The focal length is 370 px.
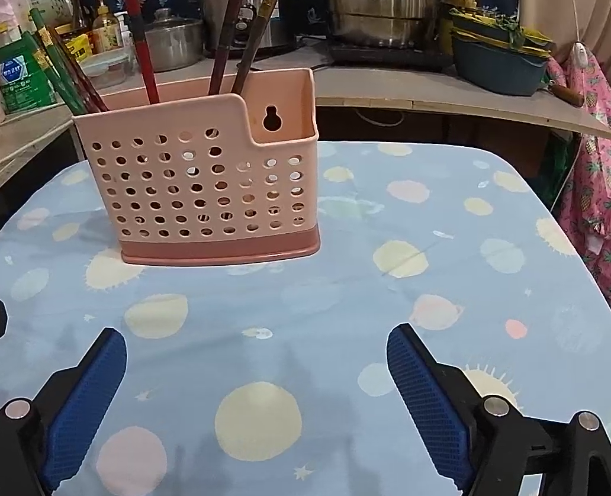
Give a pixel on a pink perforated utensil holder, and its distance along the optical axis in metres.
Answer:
(208,187), 0.269 metres

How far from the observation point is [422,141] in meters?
0.71

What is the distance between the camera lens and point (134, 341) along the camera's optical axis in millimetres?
248

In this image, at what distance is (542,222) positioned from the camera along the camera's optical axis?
35.1 centimetres

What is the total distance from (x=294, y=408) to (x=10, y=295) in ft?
0.96

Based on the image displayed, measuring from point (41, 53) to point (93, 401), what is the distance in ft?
0.86

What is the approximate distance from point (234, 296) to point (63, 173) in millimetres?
401

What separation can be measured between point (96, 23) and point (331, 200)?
37.85 inches

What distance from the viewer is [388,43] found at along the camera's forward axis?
2.292ft

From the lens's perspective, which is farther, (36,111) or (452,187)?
(36,111)

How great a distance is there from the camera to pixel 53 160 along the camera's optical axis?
51.9 centimetres

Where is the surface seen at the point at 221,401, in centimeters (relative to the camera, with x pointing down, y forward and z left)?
(9.8, 21.6, 5.2)

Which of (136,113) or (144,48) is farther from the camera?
(136,113)

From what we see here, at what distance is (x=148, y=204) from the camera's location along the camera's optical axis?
10.89 inches

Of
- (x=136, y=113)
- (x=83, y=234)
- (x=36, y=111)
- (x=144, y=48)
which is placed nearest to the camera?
(x=144, y=48)

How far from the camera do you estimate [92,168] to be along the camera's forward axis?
257mm

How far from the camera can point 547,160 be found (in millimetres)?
740

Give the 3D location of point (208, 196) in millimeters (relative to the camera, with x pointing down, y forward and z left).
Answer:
(-40, 274, 74)
